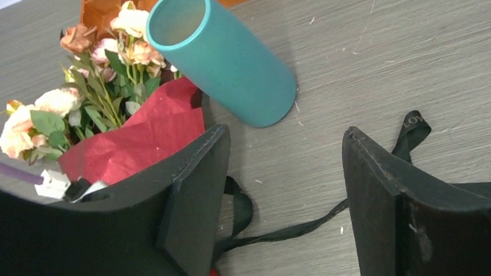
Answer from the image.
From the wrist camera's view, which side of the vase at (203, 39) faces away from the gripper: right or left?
left
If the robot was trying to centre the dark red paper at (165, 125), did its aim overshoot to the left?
no
